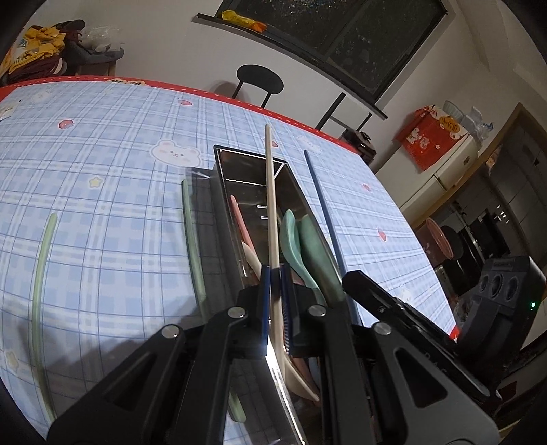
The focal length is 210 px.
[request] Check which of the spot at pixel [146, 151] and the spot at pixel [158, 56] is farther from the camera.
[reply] the spot at pixel [158, 56]
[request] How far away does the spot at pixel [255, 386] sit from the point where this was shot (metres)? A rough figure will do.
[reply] 0.12 meters
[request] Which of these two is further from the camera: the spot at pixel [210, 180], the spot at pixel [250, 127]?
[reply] the spot at pixel [250, 127]
